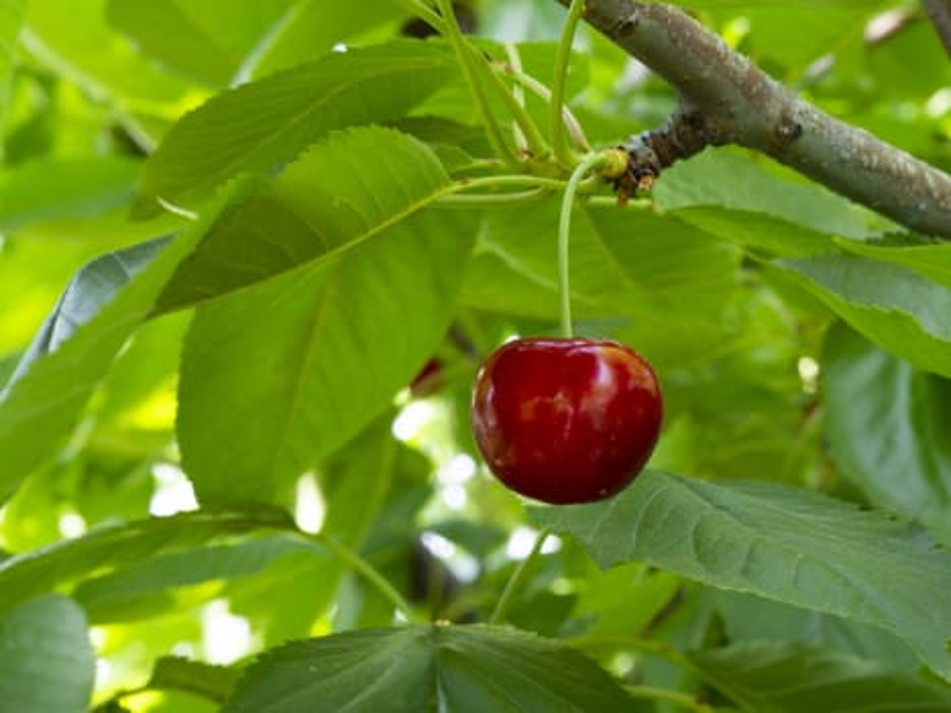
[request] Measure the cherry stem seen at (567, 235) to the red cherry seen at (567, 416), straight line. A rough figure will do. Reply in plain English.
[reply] approx 25mm
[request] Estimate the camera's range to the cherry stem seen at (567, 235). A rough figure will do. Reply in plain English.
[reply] It's about 311mm away.
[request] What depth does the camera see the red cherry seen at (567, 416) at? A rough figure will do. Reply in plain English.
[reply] Somewhere near 302mm.
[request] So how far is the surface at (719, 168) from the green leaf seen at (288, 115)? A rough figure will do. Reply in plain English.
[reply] The distance is about 73mm.
